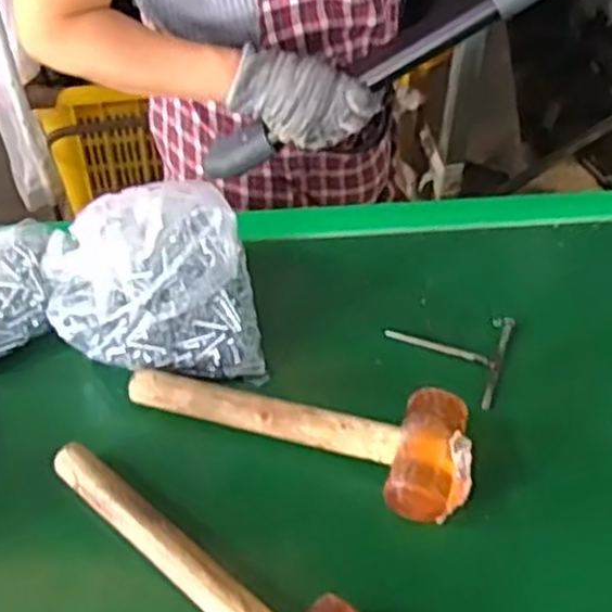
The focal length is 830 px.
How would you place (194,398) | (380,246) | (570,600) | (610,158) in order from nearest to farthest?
1. (570,600)
2. (194,398)
3. (380,246)
4. (610,158)

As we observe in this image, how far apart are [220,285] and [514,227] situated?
318 mm

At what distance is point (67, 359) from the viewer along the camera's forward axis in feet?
2.59

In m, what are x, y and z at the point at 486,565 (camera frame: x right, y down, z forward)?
(0.131, 0.188, 0.606)

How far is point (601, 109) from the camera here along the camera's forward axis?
2.36m

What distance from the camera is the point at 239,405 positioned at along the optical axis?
2.206 ft

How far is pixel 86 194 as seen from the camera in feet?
5.31

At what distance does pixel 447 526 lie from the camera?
2.064ft

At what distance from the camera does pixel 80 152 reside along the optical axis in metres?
1.55

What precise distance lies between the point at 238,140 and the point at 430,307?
0.868 ft

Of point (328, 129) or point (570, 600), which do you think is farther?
point (328, 129)

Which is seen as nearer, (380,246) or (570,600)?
(570,600)

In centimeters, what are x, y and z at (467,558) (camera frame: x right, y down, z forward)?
(11.8, 18.4, 61.0)

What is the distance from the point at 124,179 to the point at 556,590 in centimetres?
122.9

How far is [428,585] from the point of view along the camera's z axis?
0.60 m

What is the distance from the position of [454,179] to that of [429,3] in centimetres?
32.8

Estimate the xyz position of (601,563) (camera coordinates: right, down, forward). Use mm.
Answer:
(218, 190, 617)

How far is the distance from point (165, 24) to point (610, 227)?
1.661 feet

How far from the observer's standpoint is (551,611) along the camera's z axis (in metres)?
0.58

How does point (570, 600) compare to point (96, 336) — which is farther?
point (96, 336)

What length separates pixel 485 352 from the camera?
2.429ft

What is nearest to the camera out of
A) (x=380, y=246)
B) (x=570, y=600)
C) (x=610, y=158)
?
(x=570, y=600)

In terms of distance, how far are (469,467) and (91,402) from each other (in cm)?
34.7
